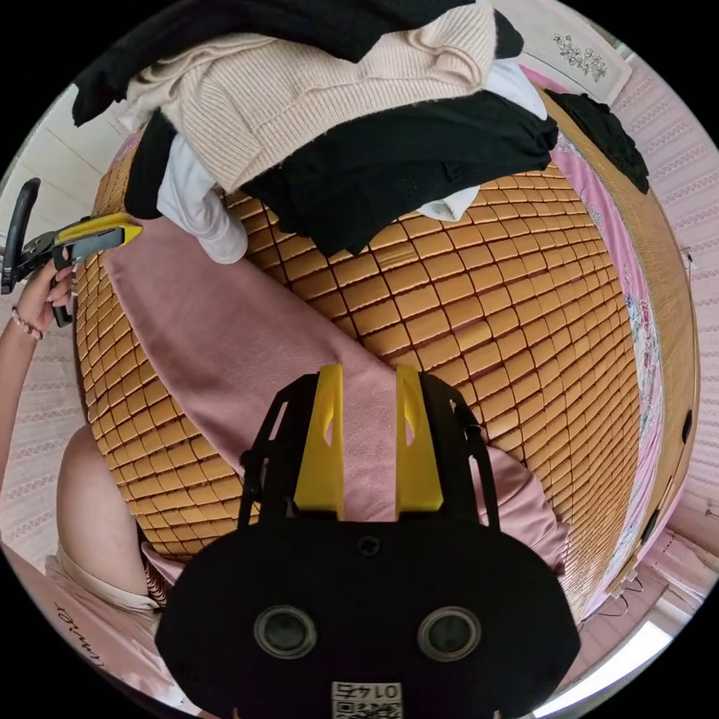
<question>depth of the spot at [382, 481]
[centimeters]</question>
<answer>~17.7 cm</answer>
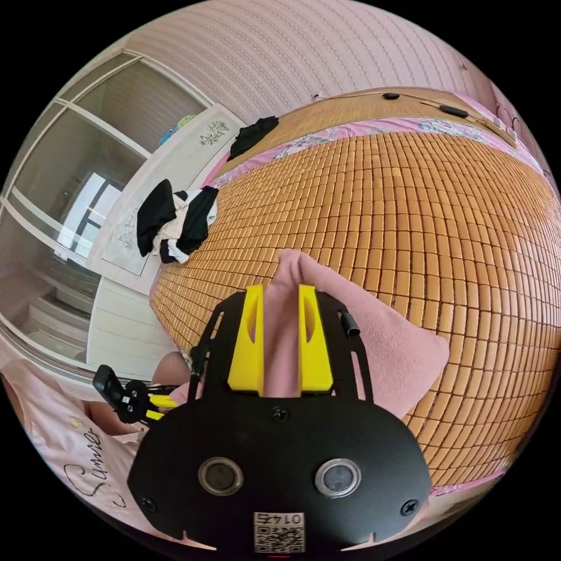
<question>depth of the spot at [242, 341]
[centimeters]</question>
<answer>~7.5 cm</answer>
